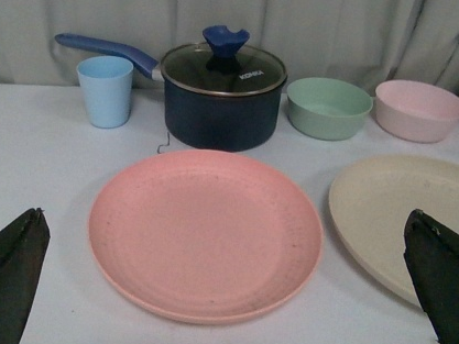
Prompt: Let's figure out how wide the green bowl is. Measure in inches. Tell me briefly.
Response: Just about 4.4 inches.

